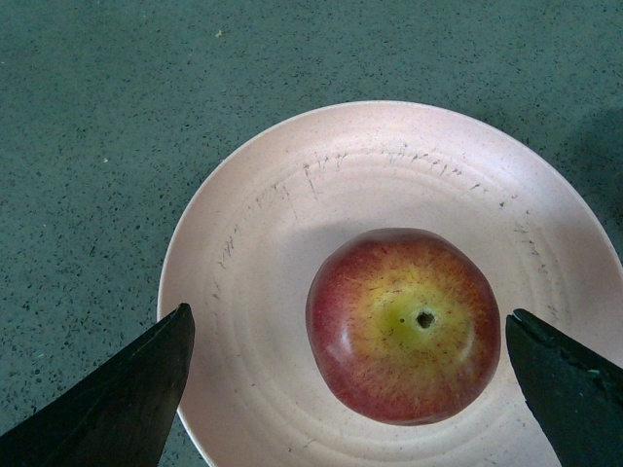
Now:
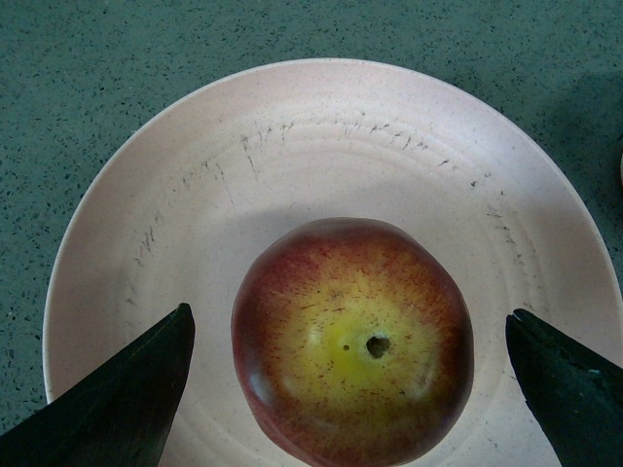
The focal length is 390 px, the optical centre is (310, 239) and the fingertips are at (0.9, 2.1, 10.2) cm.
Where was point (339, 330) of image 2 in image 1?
[397, 306]
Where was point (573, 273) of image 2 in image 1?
[591, 281]
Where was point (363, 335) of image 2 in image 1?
[415, 311]
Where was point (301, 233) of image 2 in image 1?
[363, 238]
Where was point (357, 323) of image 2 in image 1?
[410, 302]
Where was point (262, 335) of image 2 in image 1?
[340, 309]
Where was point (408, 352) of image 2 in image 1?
[449, 323]
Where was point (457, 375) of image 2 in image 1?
[487, 342]
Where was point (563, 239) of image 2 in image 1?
[581, 252]
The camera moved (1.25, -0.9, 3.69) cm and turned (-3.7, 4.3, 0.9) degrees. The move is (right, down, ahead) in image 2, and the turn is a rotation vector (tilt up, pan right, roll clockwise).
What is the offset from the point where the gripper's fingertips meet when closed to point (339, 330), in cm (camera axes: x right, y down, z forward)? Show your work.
Same point in image 1: (397, 306)
Lens distortion: small
Corrected for the turn = (397, 306) rotated by (3.7, -4.3, -0.9) degrees = (367, 278)
Disparity in y = 278 − 330 = -52 px
Pixels from centre = 278 − 239 = 39 px
Depth = (focal length × move down − pixels from centre × move ahead) / disparity = (390 × (-0.9) − 39 × 3.69) / (-52) = (-351 − 143.91) / (-52) = -494.91 / (-52) = 9.5 cm
Right of the camera = (x − centre x) × depth / focal length = (339 − 310) × 9.5 / 390 = 0.7 cm
Down from the camera = (y − centre y) × depth / focal length = (330 − 239) × 9.5 / 390 = 2.2 cm
Offset = (right, down, depth) − fingertips = (0.7, 2.2, 9.5) − (0.9, 2.1, 10.2) = (-0.2, 0.1, -0.7) cm
Would closing now pinch that exact spot? yes
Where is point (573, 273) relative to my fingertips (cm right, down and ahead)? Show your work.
Same point in image 1: (591, 281)
Lens distortion: small
Corrected for the turn = (591, 281) rotated by (3.7, -4.3, -0.9) degrees = (548, 250)
Disparity in x = 548 − 573 = -25 px
Pixels from centre = 548 − 310 = 238 px
Depth = (focal length × move right − pixels from centre × move ahead) / disparity = (390 × 1.25 − 238 × 3.69) / (-25) = (487.5 − 878.22) / (-25) = -390.72 / (-25) = 15.6 cm
Right of the camera ≈ 10.7 cm
Down from the camera ≈ 1.4 cm
Offset = (right, down, depth) − fingertips = (10.7, 1.4, 15.6) − (0.9, 2.1, 10.2) = (9.8, -0.7, 5.4) cm
Would closing now pinch that exact spot? no
